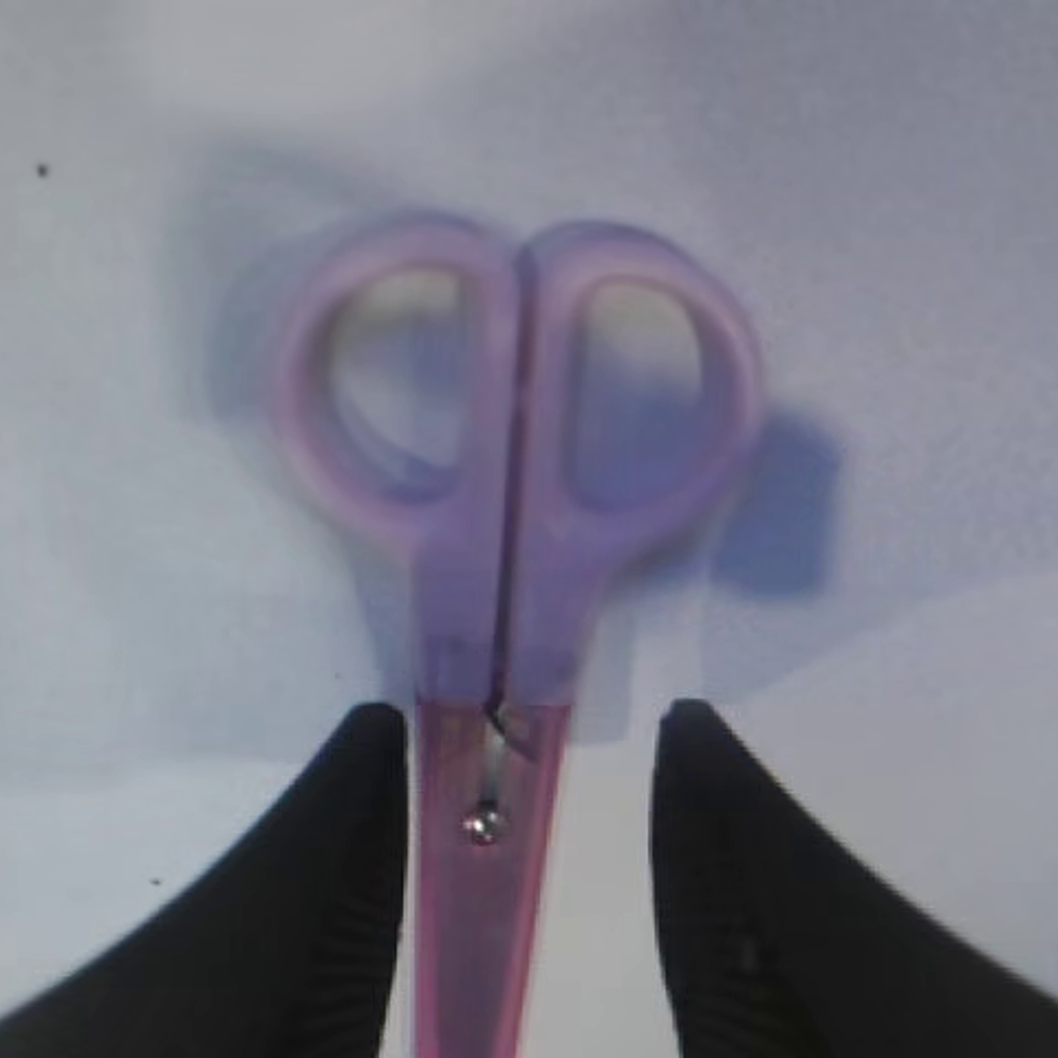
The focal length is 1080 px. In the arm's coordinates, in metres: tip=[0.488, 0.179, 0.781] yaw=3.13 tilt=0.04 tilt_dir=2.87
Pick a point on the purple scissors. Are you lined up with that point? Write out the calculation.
Purple scissors: pixel (514, 556)
Spot straight below the gripper: (529, 721)
Error right in the image ≈ -0.002 m
Error up in the image ≈ 0.021 m
Image right, in the arm's axes = (cos(yaw), sin(yaw)) = (cos(3.13), sin(3.13)) = (-1.000, 0.012)
Image up, in the arm's axes = (-sin(yaw), cos(yaw)) = (-0.012, -1.000)
Move = error right * image right + error up * image up = -0.002 * (-1.000, 0.012) + 0.021 * (-0.012, -1.000) = (0.002, -0.021) m
Goal = tip + move = (0.488, 0.179) + (0.002, -0.021) = (0.490, 0.158) m
Length of the move = sqrt(0.002^2 + (-0.021)^2) = 0.021 m
Lined up (within 0.02 m)? 0.021 >= 0.02, so no
